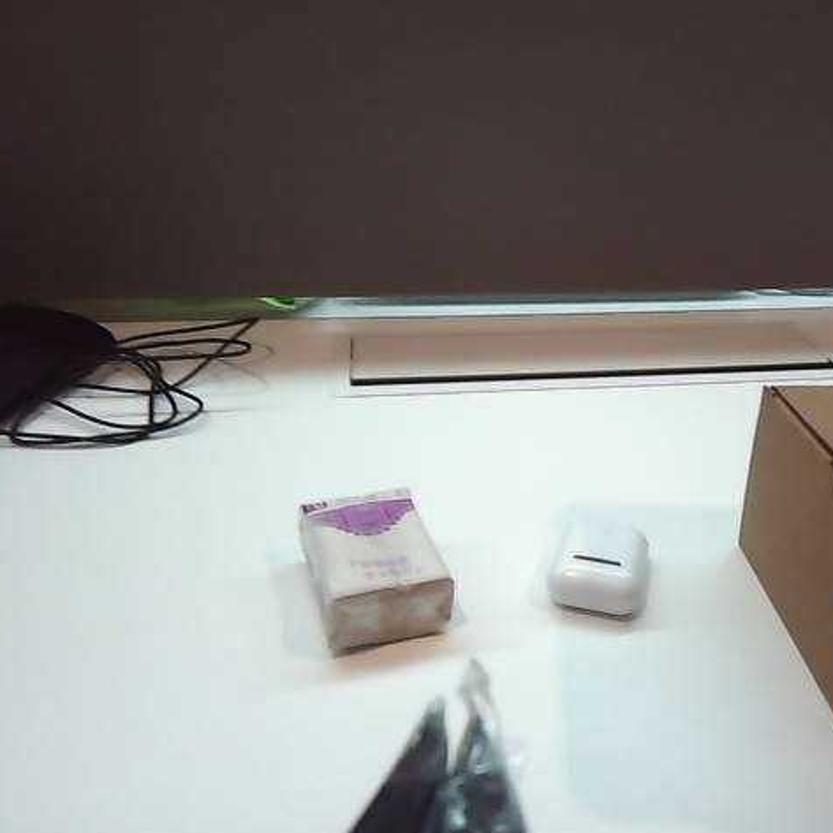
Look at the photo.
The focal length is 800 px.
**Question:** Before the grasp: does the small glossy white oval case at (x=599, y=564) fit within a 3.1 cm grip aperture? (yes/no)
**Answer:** No.

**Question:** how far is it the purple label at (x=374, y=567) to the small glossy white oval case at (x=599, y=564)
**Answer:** 9.7 cm.

